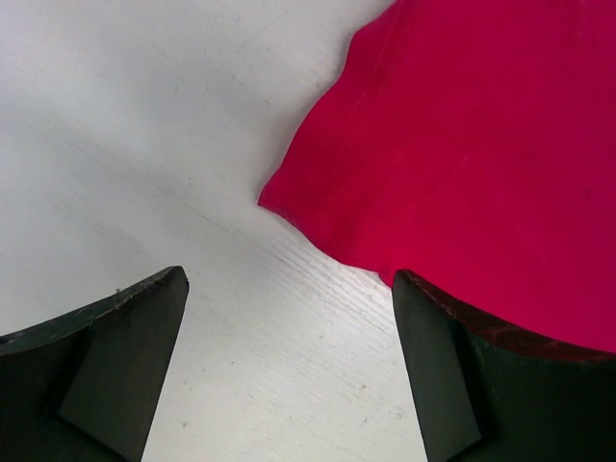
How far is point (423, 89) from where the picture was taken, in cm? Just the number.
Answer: 17.6
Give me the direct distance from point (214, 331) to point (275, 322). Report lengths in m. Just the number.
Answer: 0.037
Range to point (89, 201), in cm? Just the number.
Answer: 19.5
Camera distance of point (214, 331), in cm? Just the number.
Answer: 22.2
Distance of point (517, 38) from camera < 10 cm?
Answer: No.
